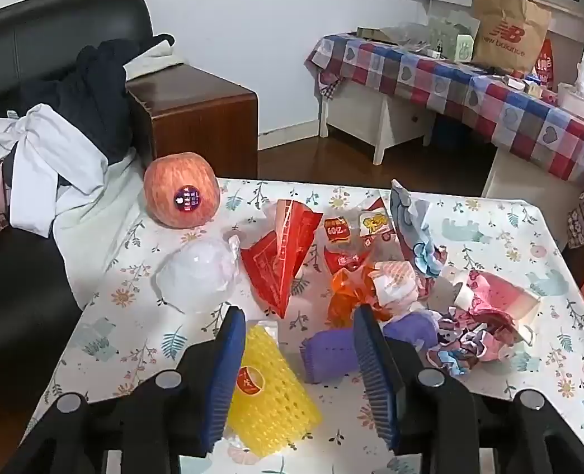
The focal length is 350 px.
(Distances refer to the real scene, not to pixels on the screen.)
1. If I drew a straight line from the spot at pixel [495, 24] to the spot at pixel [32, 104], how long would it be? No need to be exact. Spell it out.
one hundred fifty-seven centimetres
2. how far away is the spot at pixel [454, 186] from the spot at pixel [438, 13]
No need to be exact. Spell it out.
one hundred twelve centimetres
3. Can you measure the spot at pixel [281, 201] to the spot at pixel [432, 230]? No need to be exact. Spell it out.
twenty centimetres
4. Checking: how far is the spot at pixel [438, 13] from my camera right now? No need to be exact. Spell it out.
one hundred fifty-seven centimetres
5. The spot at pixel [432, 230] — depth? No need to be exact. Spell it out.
thirty-six centimetres
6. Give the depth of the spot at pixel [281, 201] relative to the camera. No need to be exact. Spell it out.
twenty-five centimetres
